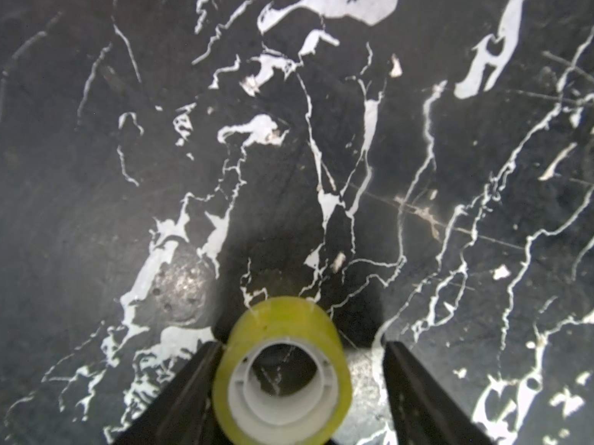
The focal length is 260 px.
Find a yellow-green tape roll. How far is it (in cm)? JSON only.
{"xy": [302, 417], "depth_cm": 8.6}
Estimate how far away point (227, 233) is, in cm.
9.2
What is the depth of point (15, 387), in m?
0.093
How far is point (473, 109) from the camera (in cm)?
9.4
